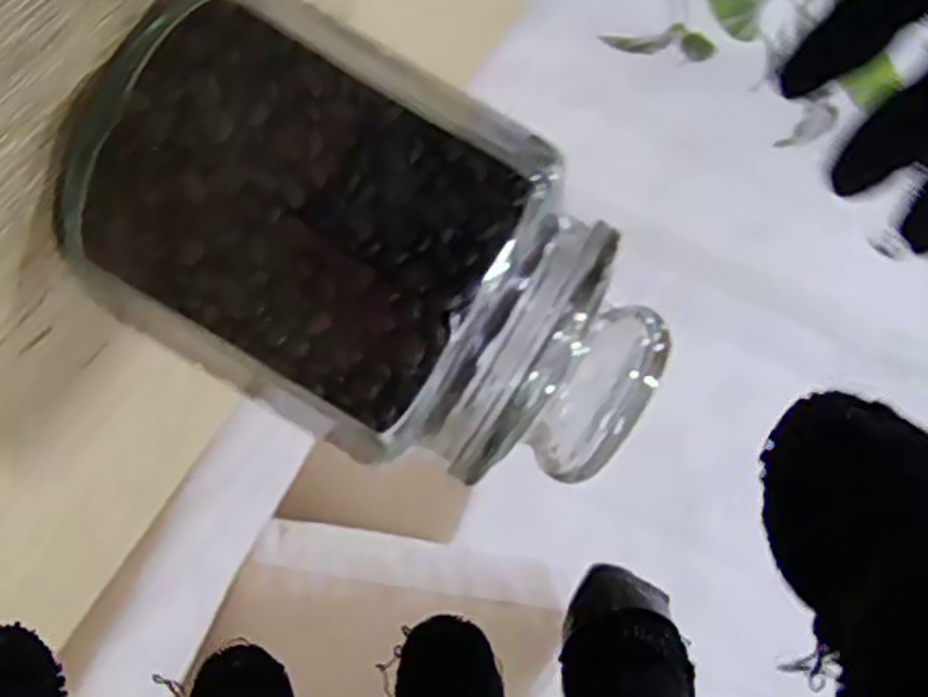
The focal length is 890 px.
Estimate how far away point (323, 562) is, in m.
0.595
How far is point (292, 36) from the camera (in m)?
0.244
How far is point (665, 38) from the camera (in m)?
0.934
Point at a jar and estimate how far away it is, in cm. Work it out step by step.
Pixel: (313, 222)
Edge pixels: (94, 86), (638, 412)
Size in pixels = sqrt((638 - 94)^2 + (412 - 86)^2) = 634 px
Physical size: about 18.1 cm
Distance = focal length * physical size / size in pixels = 890 * 18.1 / 634 = 25.4 cm
